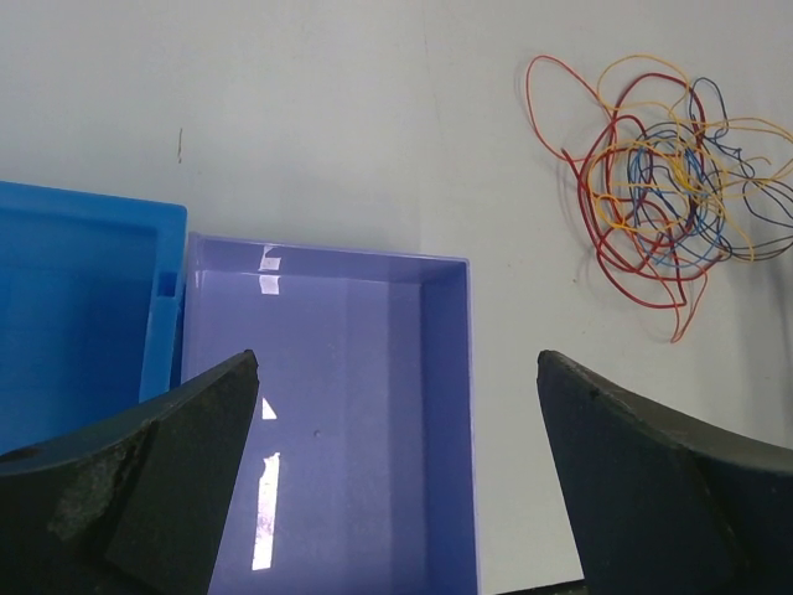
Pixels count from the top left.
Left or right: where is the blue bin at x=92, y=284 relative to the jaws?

Left.

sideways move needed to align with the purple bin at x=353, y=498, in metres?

0.030 metres left.

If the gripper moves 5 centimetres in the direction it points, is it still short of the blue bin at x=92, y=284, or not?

Yes.

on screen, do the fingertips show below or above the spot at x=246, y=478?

Above.

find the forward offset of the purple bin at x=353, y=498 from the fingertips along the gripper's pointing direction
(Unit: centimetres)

About 2.4 centimetres.

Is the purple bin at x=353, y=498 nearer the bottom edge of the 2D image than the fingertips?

Yes.

